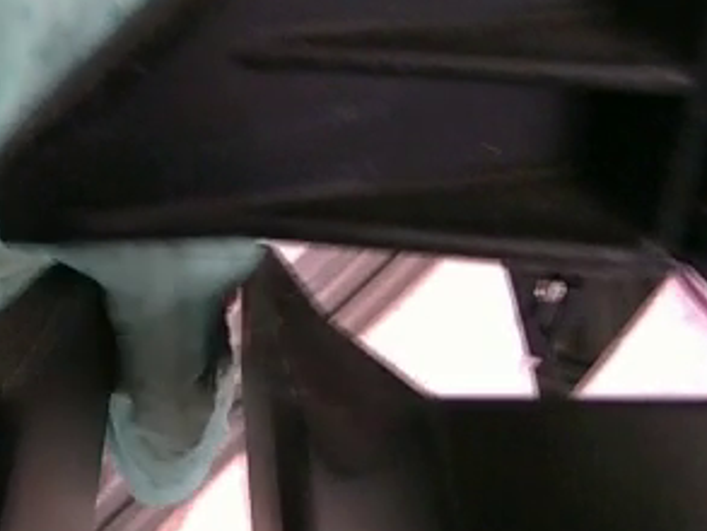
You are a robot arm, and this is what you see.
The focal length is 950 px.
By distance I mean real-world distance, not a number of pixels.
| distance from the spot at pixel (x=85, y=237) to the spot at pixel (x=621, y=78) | 0.062 metres |
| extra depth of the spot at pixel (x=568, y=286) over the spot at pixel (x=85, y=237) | 0.363 metres |
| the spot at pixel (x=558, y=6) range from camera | 0.107 metres |
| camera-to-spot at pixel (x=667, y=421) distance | 0.037 metres |
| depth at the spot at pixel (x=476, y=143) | 0.114 metres |
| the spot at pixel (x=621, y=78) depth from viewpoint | 0.104 metres |
